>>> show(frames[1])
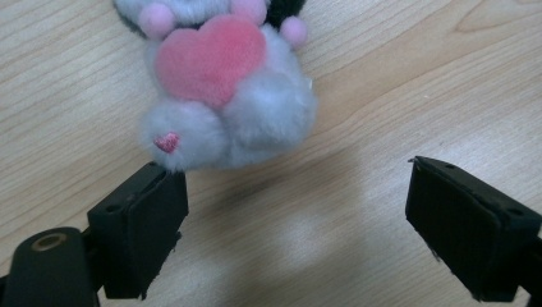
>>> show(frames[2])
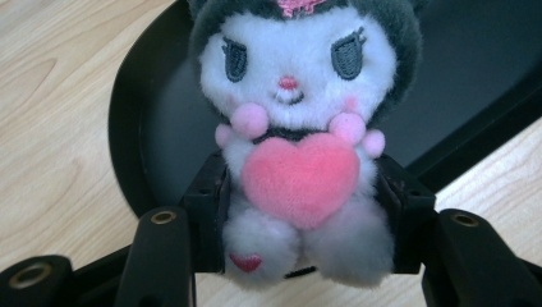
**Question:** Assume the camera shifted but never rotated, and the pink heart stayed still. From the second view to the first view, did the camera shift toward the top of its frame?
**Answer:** No

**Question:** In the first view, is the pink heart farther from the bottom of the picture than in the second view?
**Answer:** Yes

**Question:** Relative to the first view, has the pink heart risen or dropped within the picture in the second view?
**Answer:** Dropped

